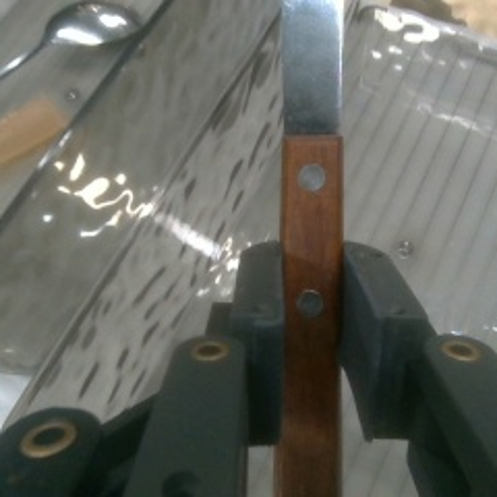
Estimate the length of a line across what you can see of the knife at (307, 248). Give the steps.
Physical size ≈ 1.1 cm
Edges: (282, 248), (342, 248)
Size in pixels = 342 − 282 = 60 px
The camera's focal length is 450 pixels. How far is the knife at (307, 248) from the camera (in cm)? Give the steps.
Depth = focal length × physical size / size in pixels = 450 × 1.1 / 60 = 8.3 cm
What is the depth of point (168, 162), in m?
0.212
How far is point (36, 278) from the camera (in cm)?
16.1
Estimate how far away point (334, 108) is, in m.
0.085
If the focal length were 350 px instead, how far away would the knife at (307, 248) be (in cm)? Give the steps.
Depth = focal length × physical size / size in pixels = 350 × 1.1 / 60 = 6.4 cm
